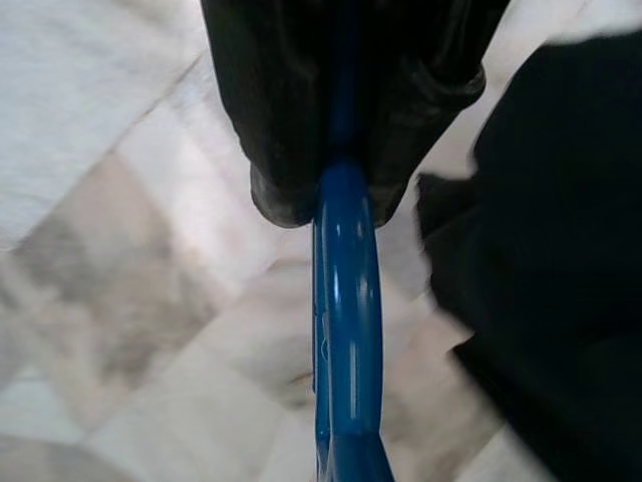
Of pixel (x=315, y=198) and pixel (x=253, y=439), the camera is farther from pixel (x=253, y=439).
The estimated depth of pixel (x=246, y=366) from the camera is 694 mm.
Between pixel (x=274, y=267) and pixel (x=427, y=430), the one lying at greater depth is pixel (x=427, y=430).
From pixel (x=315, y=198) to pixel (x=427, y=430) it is 857 mm.
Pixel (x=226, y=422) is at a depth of 728 mm.
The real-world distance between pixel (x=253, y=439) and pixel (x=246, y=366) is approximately 162 mm.
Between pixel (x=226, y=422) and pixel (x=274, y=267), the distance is 312 mm.
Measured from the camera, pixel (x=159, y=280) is 642 mm away.
